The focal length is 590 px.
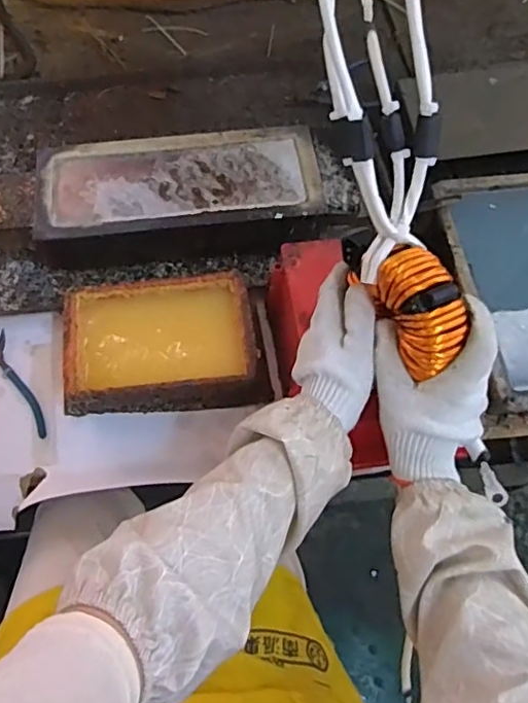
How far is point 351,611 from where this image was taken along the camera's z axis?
1206 mm

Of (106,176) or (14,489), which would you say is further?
(106,176)

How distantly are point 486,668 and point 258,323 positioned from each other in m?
0.41

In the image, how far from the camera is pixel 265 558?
0.44m

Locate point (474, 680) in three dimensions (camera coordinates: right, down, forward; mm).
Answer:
(133, 210, 410)

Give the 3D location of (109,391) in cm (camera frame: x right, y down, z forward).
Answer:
(-16.0, 3.9, 59.6)

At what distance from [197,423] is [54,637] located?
362 mm

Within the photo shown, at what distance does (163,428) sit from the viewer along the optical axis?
0.66 m

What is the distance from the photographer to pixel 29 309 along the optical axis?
68.6cm

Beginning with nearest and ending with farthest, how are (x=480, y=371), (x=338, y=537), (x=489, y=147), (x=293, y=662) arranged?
(x=480, y=371)
(x=293, y=662)
(x=489, y=147)
(x=338, y=537)

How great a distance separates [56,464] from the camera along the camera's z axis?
62.0cm

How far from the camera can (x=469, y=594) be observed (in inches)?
17.09

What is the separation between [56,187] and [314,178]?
30.8 cm

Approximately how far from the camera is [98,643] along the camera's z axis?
1.081 feet

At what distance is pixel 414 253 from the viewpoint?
0.48 m

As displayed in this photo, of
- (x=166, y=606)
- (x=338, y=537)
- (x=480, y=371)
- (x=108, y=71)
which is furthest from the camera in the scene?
(x=338, y=537)

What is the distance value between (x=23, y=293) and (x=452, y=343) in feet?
1.65

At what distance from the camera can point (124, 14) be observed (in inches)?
36.90

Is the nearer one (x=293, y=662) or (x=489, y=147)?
(x=293, y=662)

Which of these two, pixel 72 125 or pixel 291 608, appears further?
pixel 72 125

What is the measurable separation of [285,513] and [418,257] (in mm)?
223

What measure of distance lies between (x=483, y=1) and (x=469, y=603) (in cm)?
100.0

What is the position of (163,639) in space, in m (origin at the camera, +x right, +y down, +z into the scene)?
(-0.063, 0.173, 0.368)
